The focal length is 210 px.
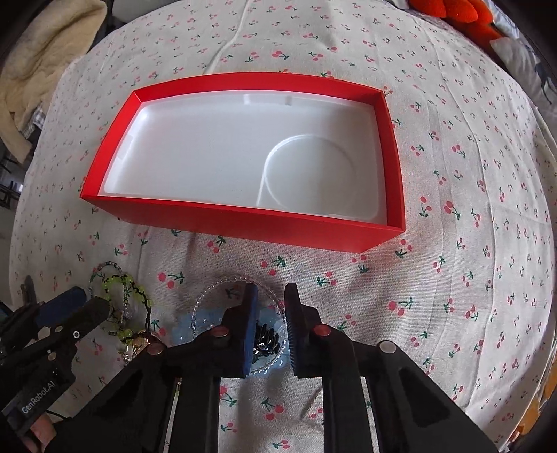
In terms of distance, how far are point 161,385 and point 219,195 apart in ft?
0.30

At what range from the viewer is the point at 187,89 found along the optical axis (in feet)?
0.38

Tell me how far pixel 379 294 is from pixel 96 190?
19.5 centimetres

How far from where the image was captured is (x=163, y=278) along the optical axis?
0.13 meters

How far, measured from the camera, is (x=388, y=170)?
0.304 feet

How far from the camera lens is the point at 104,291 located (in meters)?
0.13

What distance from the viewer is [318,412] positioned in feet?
0.33

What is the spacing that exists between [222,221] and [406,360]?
0.10 meters

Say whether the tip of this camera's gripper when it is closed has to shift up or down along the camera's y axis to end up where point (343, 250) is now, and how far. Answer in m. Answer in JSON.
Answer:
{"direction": "up", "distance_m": 0.027}

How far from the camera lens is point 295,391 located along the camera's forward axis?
0.11 meters

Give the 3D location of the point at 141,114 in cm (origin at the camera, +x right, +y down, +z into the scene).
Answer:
(-10.0, -9.3, 12.2)

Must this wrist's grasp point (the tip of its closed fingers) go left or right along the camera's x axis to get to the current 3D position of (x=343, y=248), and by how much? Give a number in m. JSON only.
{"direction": "right", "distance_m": 0.041}

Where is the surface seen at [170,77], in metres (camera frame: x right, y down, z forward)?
(-0.118, -0.182, 0.175)

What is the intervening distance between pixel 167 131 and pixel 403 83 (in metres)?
0.23

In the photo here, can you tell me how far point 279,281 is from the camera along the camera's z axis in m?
0.13

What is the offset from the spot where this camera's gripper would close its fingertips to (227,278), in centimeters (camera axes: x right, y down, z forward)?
(-3.0, -0.9, 0.4)

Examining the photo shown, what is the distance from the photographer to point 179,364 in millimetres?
60

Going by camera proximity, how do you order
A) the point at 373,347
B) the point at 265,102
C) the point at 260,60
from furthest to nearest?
the point at 260,60
the point at 265,102
the point at 373,347

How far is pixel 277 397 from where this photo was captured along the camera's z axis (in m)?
0.11

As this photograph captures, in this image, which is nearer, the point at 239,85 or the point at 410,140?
the point at 239,85

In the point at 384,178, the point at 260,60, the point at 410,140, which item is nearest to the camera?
the point at 384,178

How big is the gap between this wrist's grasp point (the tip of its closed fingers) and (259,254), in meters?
0.03

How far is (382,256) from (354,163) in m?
0.06

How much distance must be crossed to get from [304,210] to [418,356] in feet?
0.43

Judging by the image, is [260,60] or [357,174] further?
[260,60]

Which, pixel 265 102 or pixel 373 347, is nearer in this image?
pixel 373 347

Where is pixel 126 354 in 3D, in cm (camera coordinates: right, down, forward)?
(-11.4, 9.4, 11.9)
